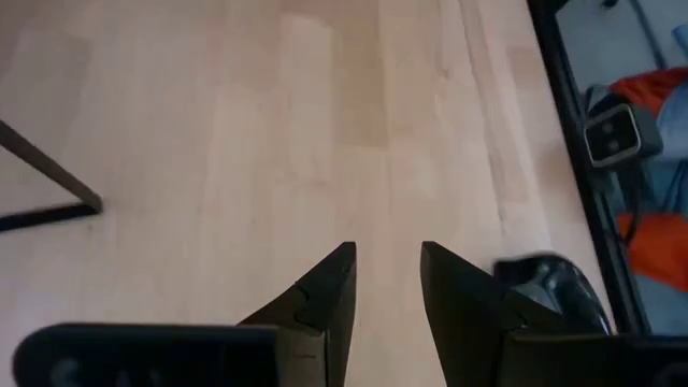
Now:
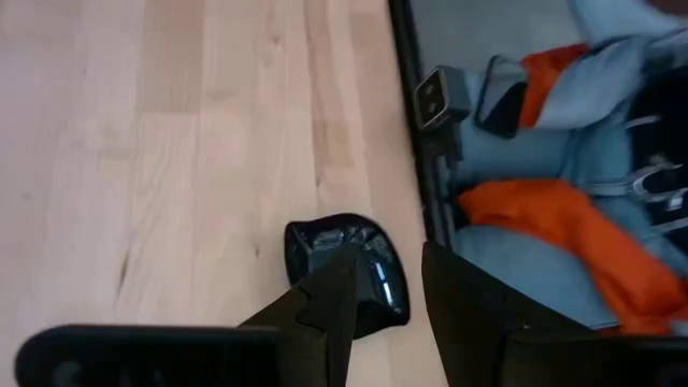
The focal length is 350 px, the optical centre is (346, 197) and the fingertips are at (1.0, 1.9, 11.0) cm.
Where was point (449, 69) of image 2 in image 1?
[634, 107]
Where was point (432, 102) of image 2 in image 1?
[613, 140]
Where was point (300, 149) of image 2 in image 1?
[480, 182]
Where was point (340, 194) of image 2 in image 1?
[520, 227]
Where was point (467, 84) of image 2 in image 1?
[657, 123]
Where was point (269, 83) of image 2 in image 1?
[445, 115]
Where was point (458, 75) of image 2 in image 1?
[645, 114]
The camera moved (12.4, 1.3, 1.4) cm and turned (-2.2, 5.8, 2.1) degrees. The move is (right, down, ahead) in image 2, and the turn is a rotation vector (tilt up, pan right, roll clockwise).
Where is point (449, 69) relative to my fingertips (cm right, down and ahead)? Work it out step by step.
Same point in image 1: (634, 107)
Lens distortion: small
Corrected for the turn = (634, 107) rotated by (2.2, -5.8, -2.1) degrees = (578, 90)
Disparity in x = 578 − 449 = 129 px
Pixels from centre = 578 − 346 = 232 px
Depth = (focal length × move right − pixels from centre × move ahead) / disparity = (350 × 12.4 − 232 × 1.4) / 129 = (4340 − 324.8) / 129 = 4015.2 / 129 = 31.1 cm
Right of the camera = (x − centre x) × depth / focal length = (449 − 346) × 31.1 / 350 = 9.2 cm
Down from the camera = (y − centre y) × depth / focal length = (69 − 197) × 31.1 / 350 = -11.4 cm
Offset = (right, down, depth) − fingertips = (9.2, -11.4, 31.1) − (1.0, 1.9, 11.0) = (8.2, -13.3, 20.1) cm
Would the fingertips close on that exact spot? no
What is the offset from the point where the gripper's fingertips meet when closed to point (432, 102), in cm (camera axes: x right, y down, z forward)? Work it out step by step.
Same point in image 1: (613, 140)
Lens distortion: small
Corrected for the turn = (613, 140) rotated by (2.2, -5.8, -2.1) degrees = (560, 122)
Disparity in x = 560 − 432 = 128 px
Pixels from centre = 560 − 346 = 214 px
Depth = (focal length × move right − pixels from centre × move ahead) / disparity = (350 × 12.4 − 214 × 1.4) / 128 = (4340 − 299.6) / 128 = 4040.4 / 128 = 31.6 cm
Right of the camera = (x − centre x) × depth / focal length = (432 − 346) × 31.6 / 350 = 7.8 cm
Down from the camera = (y − centre y) × depth / focal length = (102 − 197) × 31.6 / 350 = -8.6 cm
Offset = (right, down, depth) − fingertips = (7.8, -8.6, 31.6) − (1.0, 1.9, 11.0) = (6.8, -10.5, 20.6) cm
Would the fingertips close on that exact spot? no
